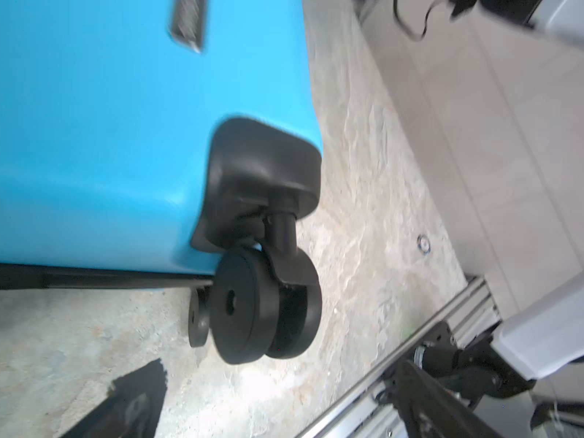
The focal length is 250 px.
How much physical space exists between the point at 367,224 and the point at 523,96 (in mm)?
430

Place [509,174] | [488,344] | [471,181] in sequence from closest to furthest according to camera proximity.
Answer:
[488,344]
[509,174]
[471,181]

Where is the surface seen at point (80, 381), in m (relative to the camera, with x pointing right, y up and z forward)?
(-0.199, -0.143, 0.215)

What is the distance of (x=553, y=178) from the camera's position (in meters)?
0.525

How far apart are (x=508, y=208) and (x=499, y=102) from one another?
0.226 meters

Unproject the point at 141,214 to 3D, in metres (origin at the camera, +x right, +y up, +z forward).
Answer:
(-0.061, 0.001, 0.096)

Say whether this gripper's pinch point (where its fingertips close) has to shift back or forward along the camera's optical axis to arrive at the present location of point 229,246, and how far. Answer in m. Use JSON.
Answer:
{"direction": "forward", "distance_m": 0.054}

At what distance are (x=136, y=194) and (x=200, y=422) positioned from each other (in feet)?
0.892

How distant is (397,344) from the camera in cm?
43.0

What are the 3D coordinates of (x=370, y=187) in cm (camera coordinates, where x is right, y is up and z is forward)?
(15.8, 5.7, 50.9)

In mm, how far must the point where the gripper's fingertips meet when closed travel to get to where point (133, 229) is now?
84

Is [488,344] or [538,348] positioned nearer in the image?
[538,348]

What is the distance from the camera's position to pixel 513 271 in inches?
23.47

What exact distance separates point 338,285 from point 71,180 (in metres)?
0.369

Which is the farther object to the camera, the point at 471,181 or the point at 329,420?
the point at 471,181

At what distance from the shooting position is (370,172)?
523 mm

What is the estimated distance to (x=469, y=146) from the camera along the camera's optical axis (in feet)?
2.074

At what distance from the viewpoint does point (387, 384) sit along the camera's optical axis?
1.280 ft

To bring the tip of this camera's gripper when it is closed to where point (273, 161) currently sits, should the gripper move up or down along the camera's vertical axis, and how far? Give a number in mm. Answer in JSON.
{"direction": "up", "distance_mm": 80}

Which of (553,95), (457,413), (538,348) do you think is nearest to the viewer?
(457,413)

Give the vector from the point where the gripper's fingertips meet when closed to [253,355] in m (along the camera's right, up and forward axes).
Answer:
(-0.013, -0.004, 0.019)

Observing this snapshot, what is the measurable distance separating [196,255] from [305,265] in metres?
0.068

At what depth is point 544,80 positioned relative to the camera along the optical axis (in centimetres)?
52.2

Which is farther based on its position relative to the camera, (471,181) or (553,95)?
(471,181)

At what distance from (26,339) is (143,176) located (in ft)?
0.802

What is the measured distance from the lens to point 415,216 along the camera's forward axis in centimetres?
56.1

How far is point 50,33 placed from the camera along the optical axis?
3.61 inches
